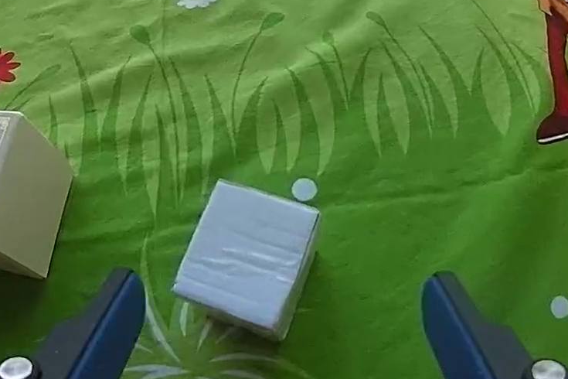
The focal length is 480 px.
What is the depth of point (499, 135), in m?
0.205
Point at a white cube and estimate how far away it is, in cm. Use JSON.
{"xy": [249, 257], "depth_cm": 13.8}
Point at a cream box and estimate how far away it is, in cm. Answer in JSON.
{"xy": [0, 201], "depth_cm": 14.5}
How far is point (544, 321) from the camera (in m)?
0.164
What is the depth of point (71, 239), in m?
0.185
